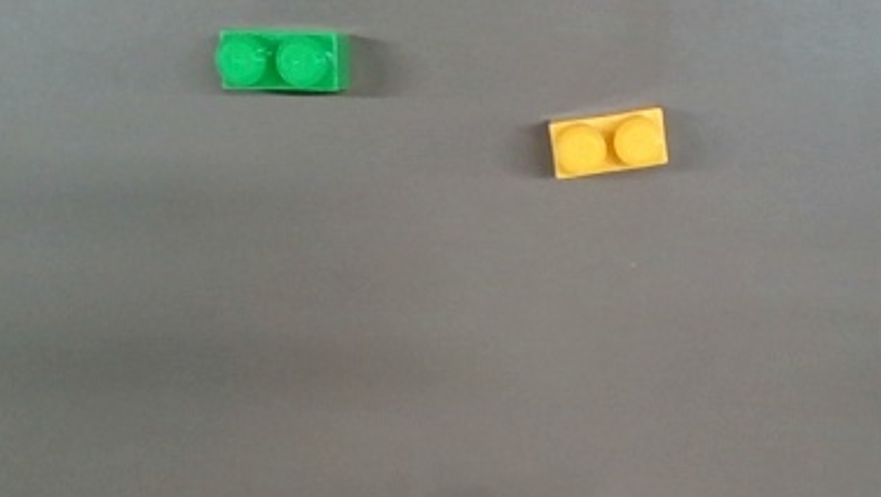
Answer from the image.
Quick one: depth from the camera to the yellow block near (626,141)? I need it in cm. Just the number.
49.0

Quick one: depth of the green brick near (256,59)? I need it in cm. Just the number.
47.2

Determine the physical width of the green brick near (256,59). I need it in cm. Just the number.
3.2

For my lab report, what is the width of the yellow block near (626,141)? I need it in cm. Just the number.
3.1

